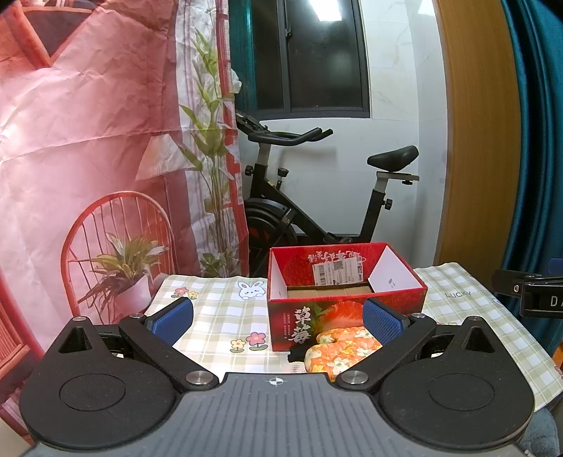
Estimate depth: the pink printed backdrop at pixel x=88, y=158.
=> I'd say 46.5 centimeters.
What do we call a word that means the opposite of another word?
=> An antonym
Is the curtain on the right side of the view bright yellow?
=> No, the curtain on the right is teal blue.
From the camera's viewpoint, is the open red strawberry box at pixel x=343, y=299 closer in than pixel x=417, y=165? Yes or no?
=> Yes.
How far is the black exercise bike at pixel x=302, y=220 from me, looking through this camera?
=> Its depth is about 132.1 centimeters.
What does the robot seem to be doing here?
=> It seems to be handling the orange patterned item next to the open box, perhaps to pack it.
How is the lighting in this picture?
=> Bright and mostly even
